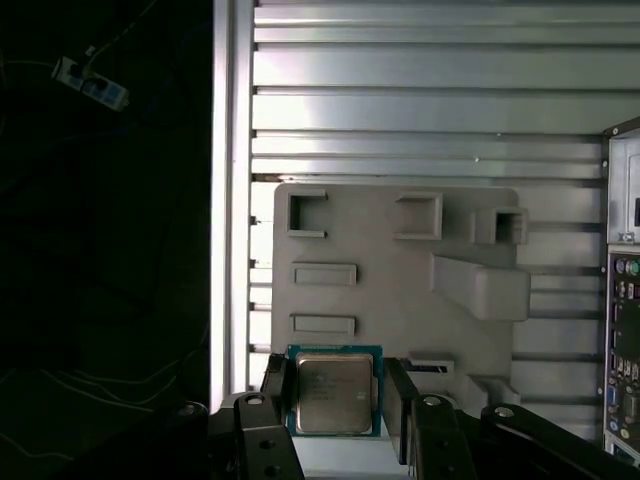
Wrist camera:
* **depth to the spot at <252, 436> (m):** 0.093
* **the cpu located at <334, 394> distance from lens (m):** 0.154
* **estimated depth of the spot at <352, 40> (m):** 0.357
* **true distance the spot at <17, 167> to the cpu located at <334, 394> (m):** 1.455
